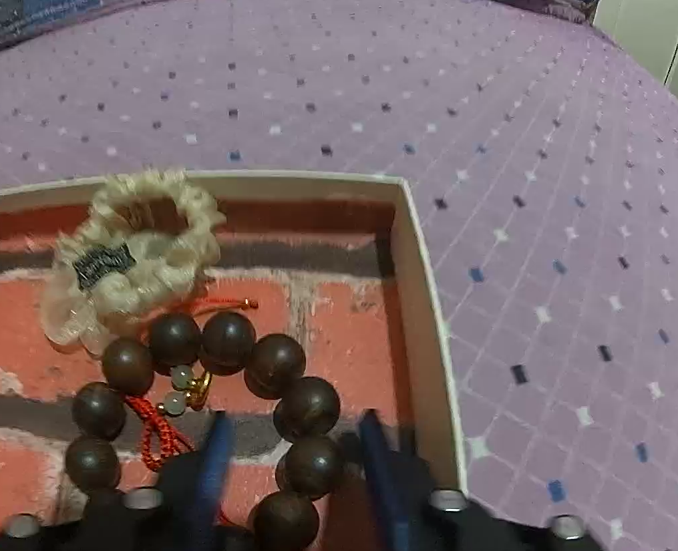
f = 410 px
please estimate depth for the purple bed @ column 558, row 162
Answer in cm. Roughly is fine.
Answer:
27 centimeters
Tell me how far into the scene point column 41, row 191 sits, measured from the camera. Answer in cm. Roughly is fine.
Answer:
16 centimeters
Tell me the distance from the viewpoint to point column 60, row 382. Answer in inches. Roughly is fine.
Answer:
5 inches
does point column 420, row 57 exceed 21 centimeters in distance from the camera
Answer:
yes
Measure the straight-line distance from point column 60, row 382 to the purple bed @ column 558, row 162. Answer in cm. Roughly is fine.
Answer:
33 centimeters
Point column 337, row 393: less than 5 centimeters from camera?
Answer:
no
